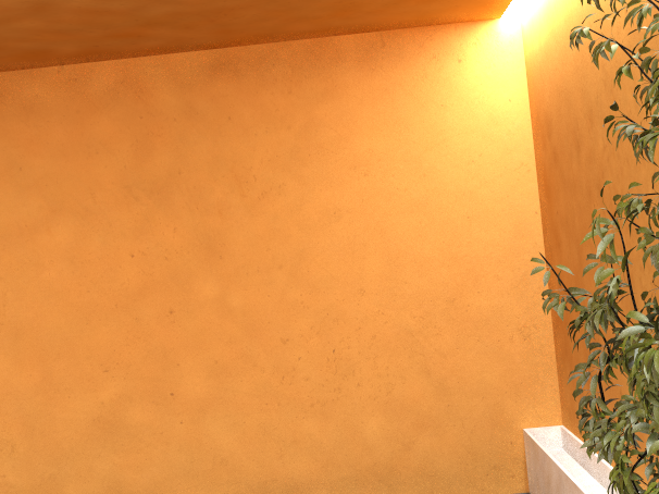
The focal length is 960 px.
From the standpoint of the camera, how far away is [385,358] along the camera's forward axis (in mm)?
6144

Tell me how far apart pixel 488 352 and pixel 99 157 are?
2.78 meters

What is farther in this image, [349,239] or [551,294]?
[349,239]

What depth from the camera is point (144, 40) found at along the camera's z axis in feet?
18.8

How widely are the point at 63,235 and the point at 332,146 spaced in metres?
1.82

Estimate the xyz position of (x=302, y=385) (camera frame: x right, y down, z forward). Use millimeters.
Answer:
(-170, 883, 6158)

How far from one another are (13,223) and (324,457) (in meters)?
2.50

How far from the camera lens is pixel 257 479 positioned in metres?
6.16

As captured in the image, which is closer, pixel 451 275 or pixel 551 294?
pixel 551 294

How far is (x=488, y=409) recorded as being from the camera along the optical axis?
241 inches

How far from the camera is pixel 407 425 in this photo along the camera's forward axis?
614 cm

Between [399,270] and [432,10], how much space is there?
5.31 ft

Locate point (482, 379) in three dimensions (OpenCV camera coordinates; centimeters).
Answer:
(97, 84, 613)

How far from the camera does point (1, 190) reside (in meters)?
6.20

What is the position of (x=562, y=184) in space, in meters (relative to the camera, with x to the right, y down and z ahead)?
(1.31, -0.35, 5.43)

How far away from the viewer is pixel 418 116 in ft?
20.2

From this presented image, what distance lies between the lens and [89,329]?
619 centimetres

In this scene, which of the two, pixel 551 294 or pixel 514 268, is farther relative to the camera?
pixel 514 268

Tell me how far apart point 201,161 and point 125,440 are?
6.07ft

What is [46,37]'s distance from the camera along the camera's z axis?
5.42 metres

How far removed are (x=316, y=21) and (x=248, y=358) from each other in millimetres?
2149
